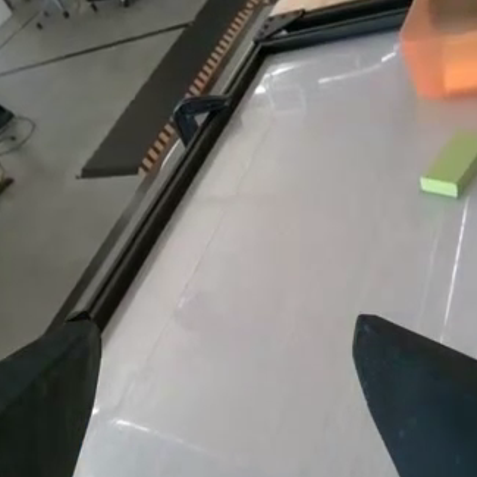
Must the jaws be moved left so they line up with the green block seen at (461, 159)?

No

how much further does the gripper need to advance to be level with the green block seen at (461, 159)
No need to be exact.

0.28 m

